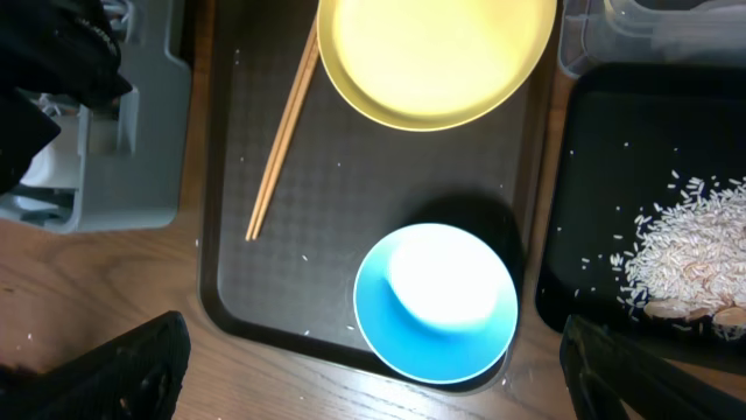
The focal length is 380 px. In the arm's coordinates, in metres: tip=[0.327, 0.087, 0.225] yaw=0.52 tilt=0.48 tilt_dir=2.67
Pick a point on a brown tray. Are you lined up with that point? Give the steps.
Brown tray: pixel (374, 179)
Going straight down, the gripper lands at: (445, 242)
Error right in the picture ≈ -0.063 m
Error up in the picture ≈ 0.052 m
Picture right, in the arm's axes = (cos(yaw), sin(yaw)) = (cos(0.52), sin(0.52)) = (0.868, 0.497)
Picture up, in the arm's axes = (-sin(yaw), cos(yaw)) = (-0.497, 0.868)
Move = error right * picture right + error up * picture up = -0.063 * (0.868, 0.497) + 0.052 * (-0.497, 0.868) = (-0.081, 0.014) m
New position = tip + move = (0.327, 0.087) + (-0.081, 0.014) = (0.246, 0.101) m
Length of the move = sqrt((-0.081)^2 + 0.014^2) = 0.082 m
Lined up (within 0.02 m)? 0.082 >= 0.02, so no
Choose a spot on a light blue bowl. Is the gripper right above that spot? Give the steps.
Light blue bowl: pixel (441, 357)
Going straight down, the gripper lands at: (445, 242)
Error right in the picture ≈ -0.002 m
Error up in the picture ≈ -0.091 m
Picture right, in the arm's axes = (cos(yaw), sin(yaw)) = (cos(0.52), sin(0.52)) = (0.868, 0.497)
Picture up, in the arm's axes = (-sin(yaw), cos(yaw)) = (-0.497, 0.868)
Move = error right * picture right + error up * picture up = -0.002 * (0.868, 0.497) + (-0.091) * (-0.497, 0.868) = (0.043, -0.080) m
New position = tip + move = (0.327, 0.087) + (0.043, -0.080) = (0.370, 0.007) m
Length of the move = sqrt(0.043^2 + (-0.080)^2) = 0.091 m
Lined up (within 0.02 m)? 0.091 >= 0.02, so no
